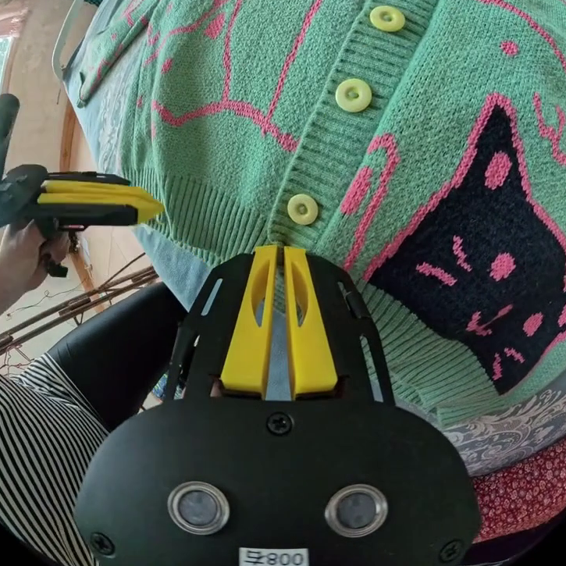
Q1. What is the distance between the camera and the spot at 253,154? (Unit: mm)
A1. About 154 mm from the camera.

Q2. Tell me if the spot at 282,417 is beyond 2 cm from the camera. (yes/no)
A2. yes

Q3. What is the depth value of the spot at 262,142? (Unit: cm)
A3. 14.6 cm.

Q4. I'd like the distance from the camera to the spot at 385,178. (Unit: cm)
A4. Its depth is about 11.4 cm.

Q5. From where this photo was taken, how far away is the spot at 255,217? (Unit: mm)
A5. That's 171 mm.

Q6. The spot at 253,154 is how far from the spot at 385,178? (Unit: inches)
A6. They're about 4.1 in apart.

